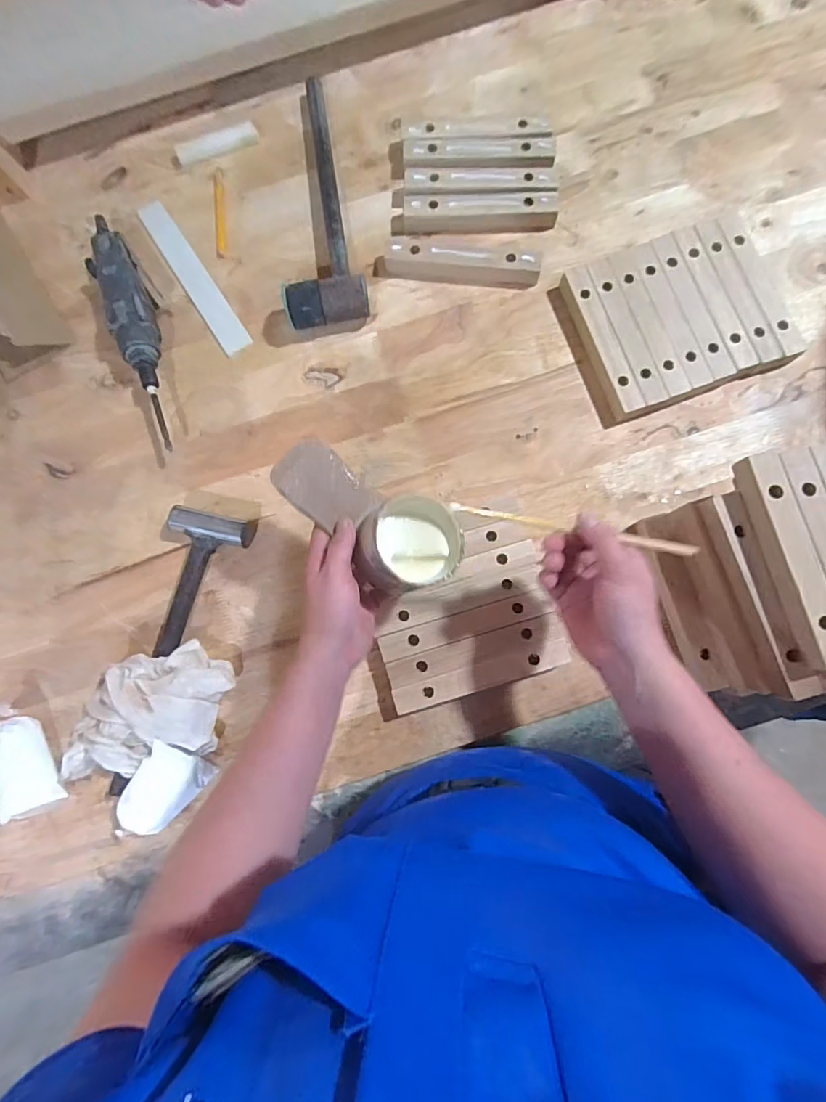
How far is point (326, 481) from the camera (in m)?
0.428
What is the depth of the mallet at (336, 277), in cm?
58.3
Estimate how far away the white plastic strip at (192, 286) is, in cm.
61.0
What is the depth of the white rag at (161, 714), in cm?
49.7
